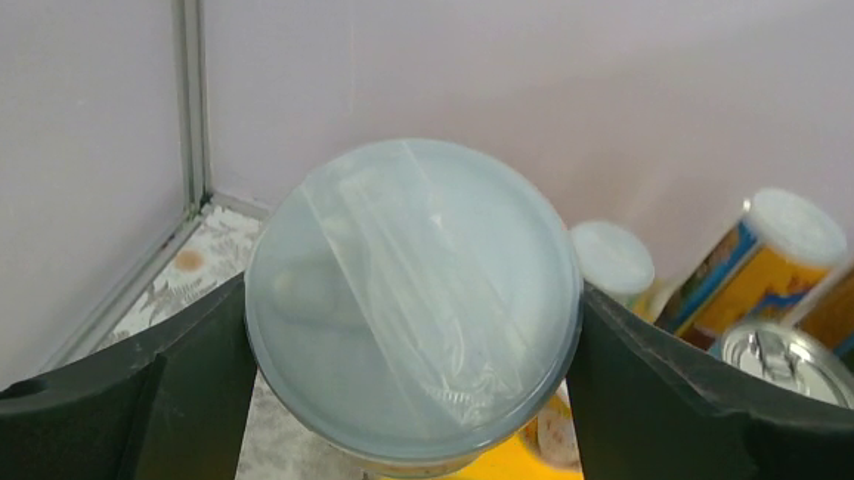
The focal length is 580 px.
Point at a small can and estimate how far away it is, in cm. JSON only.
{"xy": [785, 242], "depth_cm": 35.0}
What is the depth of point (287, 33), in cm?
74.1
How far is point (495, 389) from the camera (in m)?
0.117
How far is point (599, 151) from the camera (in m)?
0.733
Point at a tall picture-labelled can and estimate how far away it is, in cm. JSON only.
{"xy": [851, 318], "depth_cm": 39.3}
